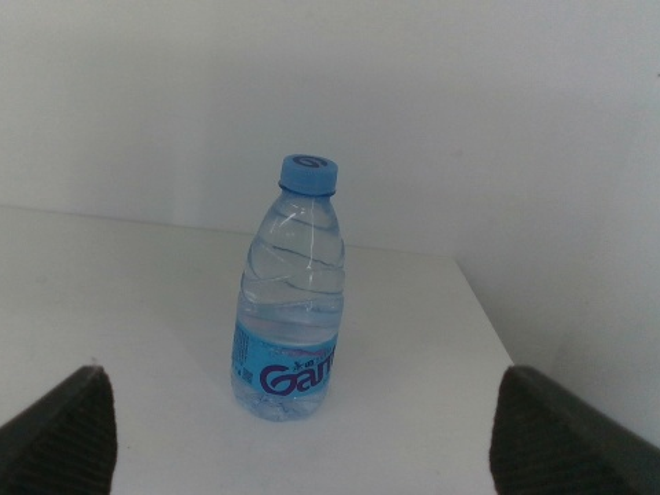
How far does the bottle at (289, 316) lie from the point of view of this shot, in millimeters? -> 358 millimeters
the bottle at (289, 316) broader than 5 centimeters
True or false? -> true
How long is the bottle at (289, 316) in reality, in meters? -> 0.163 meters
